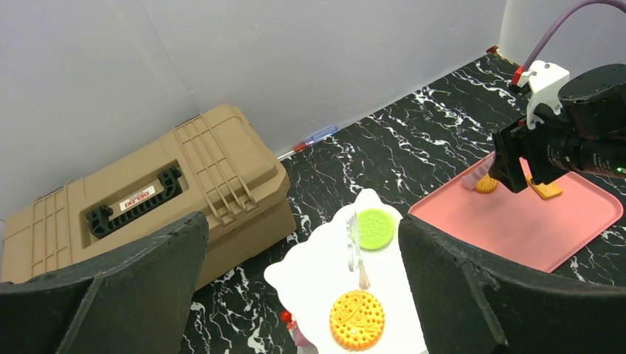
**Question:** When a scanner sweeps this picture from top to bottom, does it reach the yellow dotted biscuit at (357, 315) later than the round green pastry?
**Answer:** Yes

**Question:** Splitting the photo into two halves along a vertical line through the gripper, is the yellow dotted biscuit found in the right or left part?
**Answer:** Right

